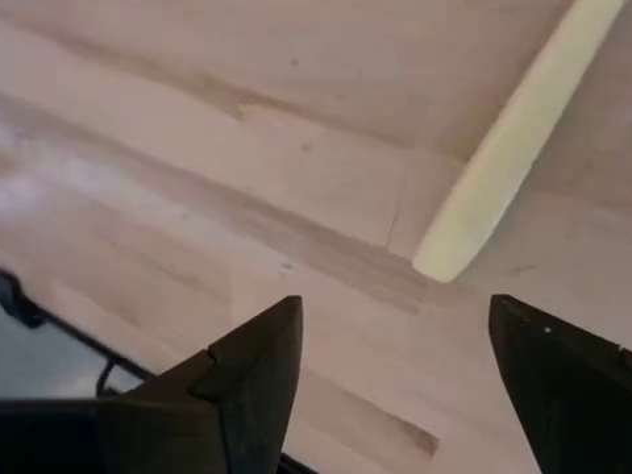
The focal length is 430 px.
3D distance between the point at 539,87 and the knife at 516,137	15 mm
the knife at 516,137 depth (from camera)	127 mm
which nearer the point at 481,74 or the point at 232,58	The point at 481,74
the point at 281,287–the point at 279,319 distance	138 mm
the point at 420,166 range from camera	155 mm
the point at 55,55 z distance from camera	236 mm
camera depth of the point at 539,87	119 mm
